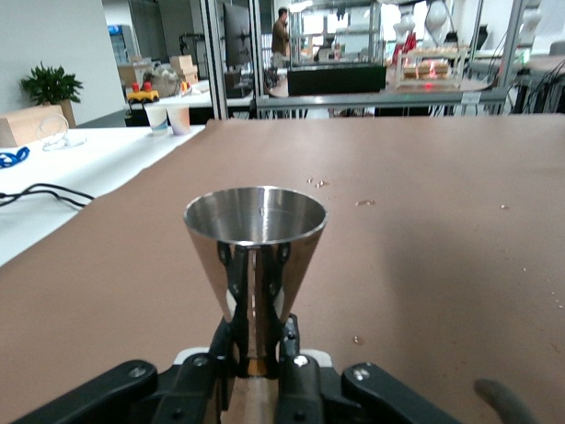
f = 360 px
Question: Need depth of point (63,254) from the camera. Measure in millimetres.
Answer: ~469 millimetres.

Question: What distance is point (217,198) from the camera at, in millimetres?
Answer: ~136 millimetres.

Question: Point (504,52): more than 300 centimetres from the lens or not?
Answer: No.

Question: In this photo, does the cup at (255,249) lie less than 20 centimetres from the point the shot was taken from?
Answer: Yes.

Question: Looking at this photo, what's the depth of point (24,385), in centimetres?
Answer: ~28.2 centimetres.

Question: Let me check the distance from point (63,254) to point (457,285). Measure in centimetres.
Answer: ~48.5 centimetres.

